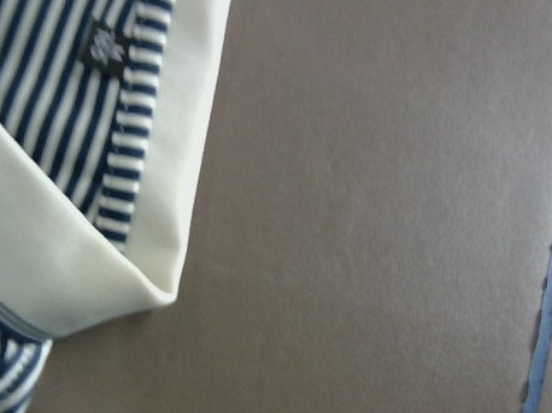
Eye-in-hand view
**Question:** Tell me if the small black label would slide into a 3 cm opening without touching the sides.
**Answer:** yep

